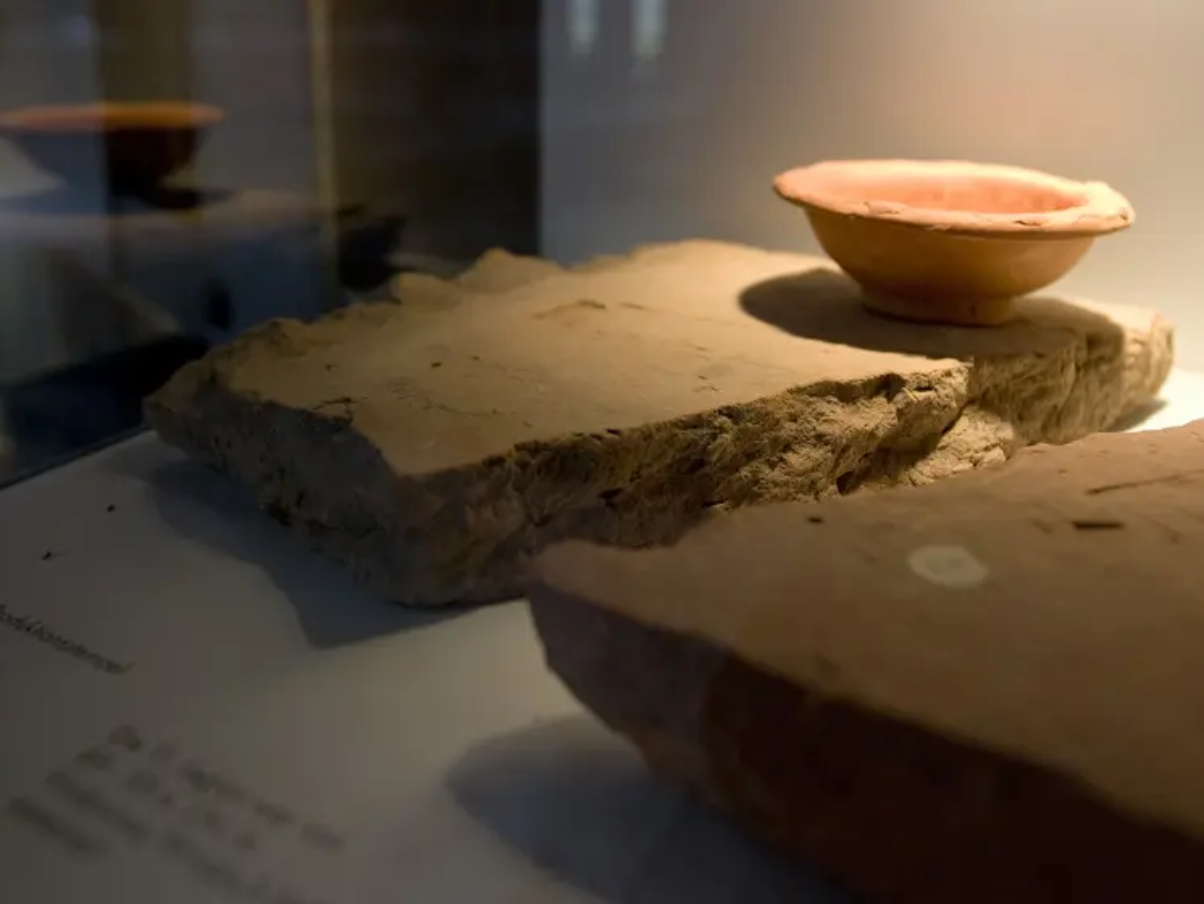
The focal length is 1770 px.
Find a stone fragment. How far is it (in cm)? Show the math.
Pixel: (622, 402)
Opposite edges: (176, 444), (1166, 354)
Apparent span = sqrt((1166 - 176)^2 + (444 - 354)^2) = 994 px
True span ≈ 32.9 cm
Depth = focal length * true span / apparent span = 1770 * 32.9 / 994 = 58.6 cm
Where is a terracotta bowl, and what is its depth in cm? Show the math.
Pixel: (949, 231)
Opposite edges: (778, 194), (1127, 226)
Apparent span = sqrt((1127 - 778)^2 + (226 - 194)^2) = 350 px
True span ≈ 12.4 cm
Depth = focal length * true span / apparent span = 1770 * 12.4 / 350 = 62.7 cm
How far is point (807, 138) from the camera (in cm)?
80.5
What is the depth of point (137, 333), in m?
0.762
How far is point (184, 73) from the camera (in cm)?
73.5
